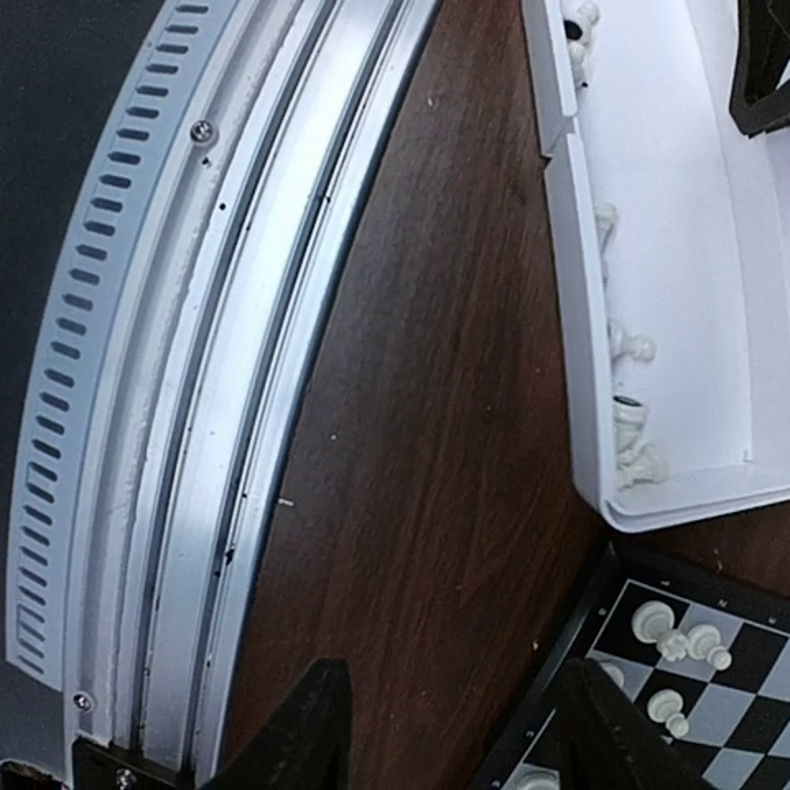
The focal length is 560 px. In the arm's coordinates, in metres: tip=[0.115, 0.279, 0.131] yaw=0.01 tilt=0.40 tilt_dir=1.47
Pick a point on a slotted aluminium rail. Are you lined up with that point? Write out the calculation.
Slotted aluminium rail: at (206, 329)
Spot straight below the gripper: (437, 527)
Gap right in the image ≈ -0.090 m
Gap up in the image ≈ 0.079 m
Image right, in the arm's axes = (cos(yaw), sin(yaw)) = (cos(0.01), sin(0.01)) = (1.000, 0.010)
Image up, in the arm's axes = (-sin(yaw), cos(yaw)) = (-0.010, 1.000)
Move = gap right × image right + gap up × image up = -0.090 × (1.000, 0.010) + 0.079 × (-0.010, 1.000) = (-0.091, 0.078) m
Goal = tip + move = (0.115, 0.279) + (-0.091, 0.078) = (0.024, 0.357) m
Length of the move = √((-0.091)² + 0.078²) = 0.120 m
Lined up (within 0.02 m)? 0.120 ≥ 0.02, so no
